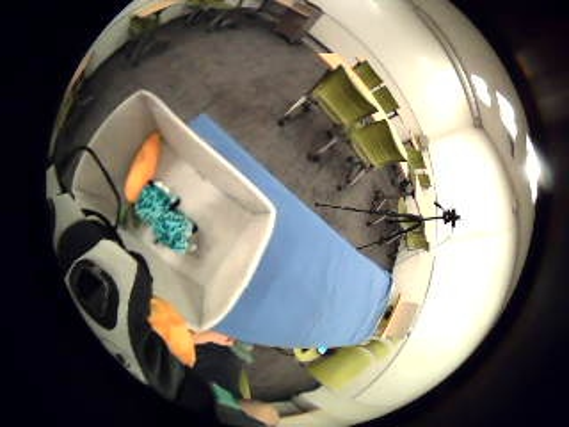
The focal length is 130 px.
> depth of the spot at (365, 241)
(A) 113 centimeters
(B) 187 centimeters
(B) 187 centimeters
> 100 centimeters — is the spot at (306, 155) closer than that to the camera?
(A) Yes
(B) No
(B) No
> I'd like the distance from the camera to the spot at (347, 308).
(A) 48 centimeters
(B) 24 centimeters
(A) 48 centimeters
